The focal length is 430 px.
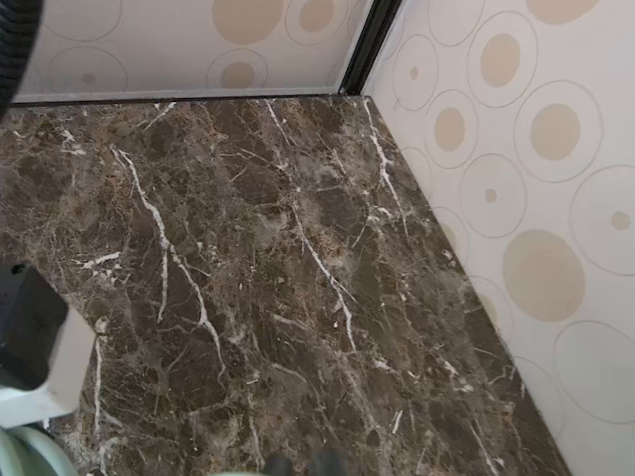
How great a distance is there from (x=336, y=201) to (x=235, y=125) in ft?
0.599

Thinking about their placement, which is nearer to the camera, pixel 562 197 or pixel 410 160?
pixel 562 197

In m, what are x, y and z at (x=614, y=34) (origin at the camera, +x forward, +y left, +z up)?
(0.419, -0.283, 0.183)

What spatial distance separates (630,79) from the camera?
41.3 cm

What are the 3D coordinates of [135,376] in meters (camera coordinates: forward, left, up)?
(0.424, 0.181, -0.128)

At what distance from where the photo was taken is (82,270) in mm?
458

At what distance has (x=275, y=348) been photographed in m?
0.483

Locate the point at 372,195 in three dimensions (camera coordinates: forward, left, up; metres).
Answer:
(0.642, -0.080, 0.060)

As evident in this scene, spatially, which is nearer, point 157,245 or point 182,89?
point 157,245

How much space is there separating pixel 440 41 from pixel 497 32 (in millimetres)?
98

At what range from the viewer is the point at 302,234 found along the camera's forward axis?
0.569 metres

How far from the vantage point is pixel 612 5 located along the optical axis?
16.37 inches

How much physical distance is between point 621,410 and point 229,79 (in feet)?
2.198

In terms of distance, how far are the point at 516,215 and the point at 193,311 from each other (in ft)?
1.328

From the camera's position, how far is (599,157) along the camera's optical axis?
45.0 cm

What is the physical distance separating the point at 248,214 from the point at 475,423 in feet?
1.178

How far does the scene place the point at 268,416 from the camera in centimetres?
44.6

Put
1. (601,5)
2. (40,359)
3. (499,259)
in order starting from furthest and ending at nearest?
(499,259)
(601,5)
(40,359)

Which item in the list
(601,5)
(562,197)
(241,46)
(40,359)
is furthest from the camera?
(241,46)

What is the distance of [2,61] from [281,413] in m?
0.412

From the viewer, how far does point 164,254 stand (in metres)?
0.496

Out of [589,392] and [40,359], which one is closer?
[40,359]

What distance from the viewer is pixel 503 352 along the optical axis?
1.890 ft
